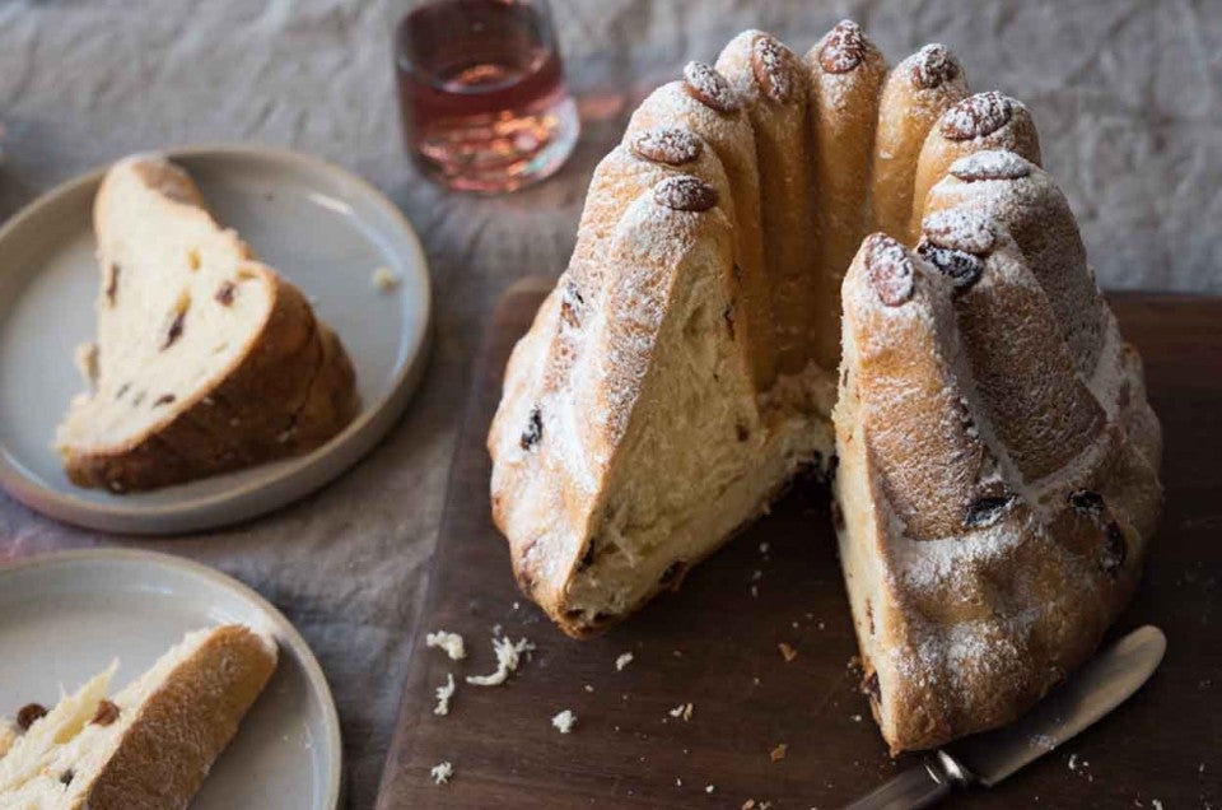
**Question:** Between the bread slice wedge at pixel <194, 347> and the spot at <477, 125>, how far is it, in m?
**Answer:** 0.161

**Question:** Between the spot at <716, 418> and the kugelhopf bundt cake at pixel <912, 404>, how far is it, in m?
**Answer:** 0.082

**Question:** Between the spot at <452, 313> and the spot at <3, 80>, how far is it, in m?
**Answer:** 0.277

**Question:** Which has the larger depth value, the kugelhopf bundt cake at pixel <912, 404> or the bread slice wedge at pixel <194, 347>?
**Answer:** bread slice wedge

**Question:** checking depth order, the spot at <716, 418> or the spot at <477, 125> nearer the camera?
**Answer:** spot at <716, 418>

